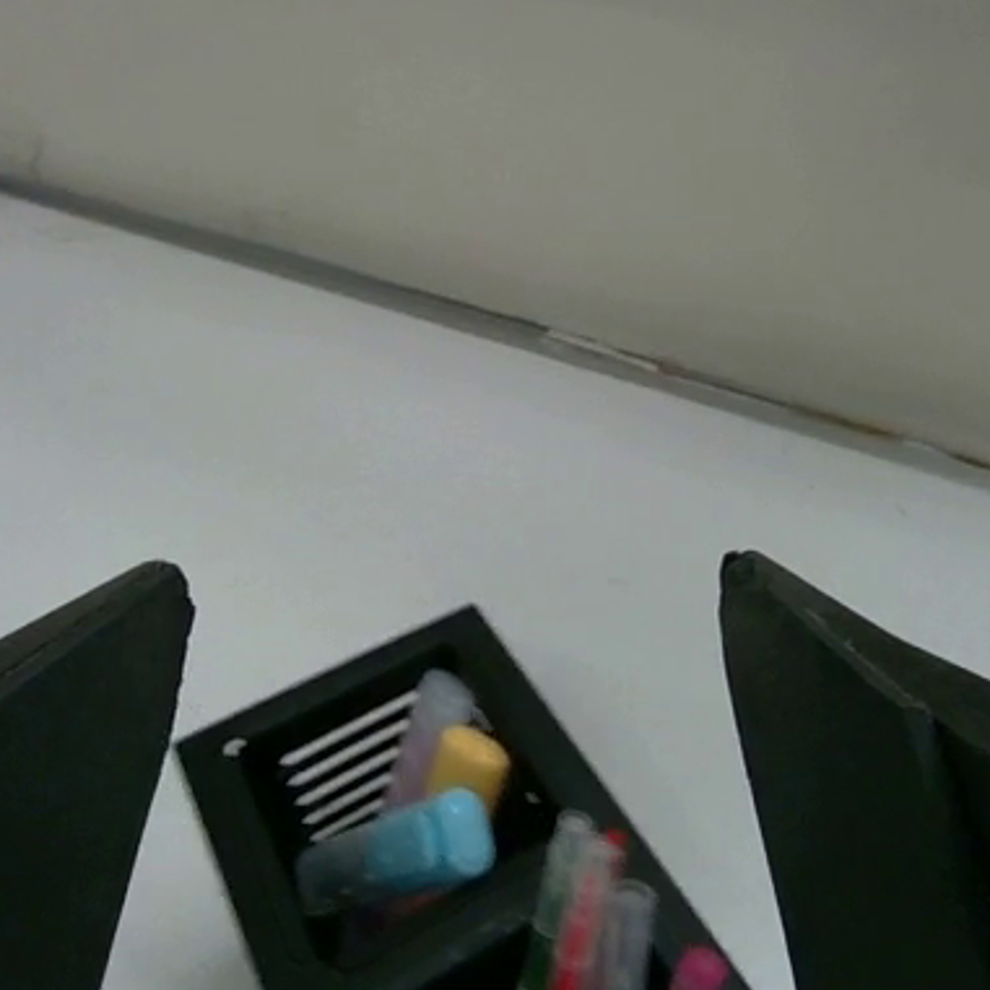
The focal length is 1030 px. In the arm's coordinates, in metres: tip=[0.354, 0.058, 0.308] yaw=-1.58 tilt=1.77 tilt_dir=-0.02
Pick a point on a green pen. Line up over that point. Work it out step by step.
Green pen: pixel (572, 835)
Spot straight below the gripper: below the picture
Offset right in the picture ~ 0.019 m
Offset up in the picture ~ 0.031 m
Picture right, in the arm's axes = (cos(yaw), sin(yaw)) = (cos(-1.58), sin(-1.58)) = (-0.009, -1.000)
Picture up, in the arm's axes = (-sin(yaw), cos(yaw)) = (1.000, -0.009)
Move = offset right * picture right + offset up * picture up = 0.019 * (-0.009, -1.000) + 0.031 * (1.000, -0.009) = (0.031, -0.019) m
Target = tip + move = (0.354, 0.058) + (0.031, -0.019) = (0.385, 0.039) m
Length of the move = sqrt(0.031**2 + (-0.019)**2) = 0.036 m
Lined up before moving (within 0.02 m)? 0.036 >= 0.02, so no
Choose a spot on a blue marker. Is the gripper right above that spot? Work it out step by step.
Blue marker: pixel (435, 843)
Spot straight below the gripper: below the picture
Offset right in the picture ~ -0.017 m
Offset up in the picture ~ 0.041 m
Picture right, in the arm's axes = (cos(yaw), sin(yaw)) = (cos(-1.58), sin(-1.58)) = (-0.009, -1.000)
Picture up, in the arm's axes = (-sin(yaw), cos(yaw)) = (1.000, -0.009)
Move = offset right * picture right + offset up * picture up = -0.017 * (-0.009, -1.000) + 0.041 * (1.000, -0.009) = (0.041, 0.017) m
Target = tip + move = (0.354, 0.058) + (0.041, 0.017) = (0.395, 0.075) m
Length of the move = sqrt(0.041**2 + 0.017**2) = 0.044 m
Lined up (within 0.02 m)? 0.044 >= 0.02, so no
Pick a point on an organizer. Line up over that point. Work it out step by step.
Organizer: pixel (411, 986)
Spot straight below the gripper: below the picture
Offset right in the picture ~ -0.023 m
Offset up in the picture ~ 0.011 m
Picture right, in the arm's axes = (cos(yaw), sin(yaw)) = (cos(-1.58), sin(-1.58)) = (-0.009, -1.000)
Picture up, in the arm's axes = (-sin(yaw), cos(yaw)) = (1.000, -0.009)
Move = offset right * picture right + offset up * picture up = -0.023 * (-0.009, -1.000) + 0.011 * (1.000, -0.009) = (0.011, 0.023) m
Target = tip + move = (0.354, 0.058) + (0.011, 0.023) = (0.365, 0.081) m
Length of the move = sqrt(0.011**2 + 0.023**2) = 0.025 m
Lined up before moving (within 0.02 m)? 0.025 >= 0.02, so no
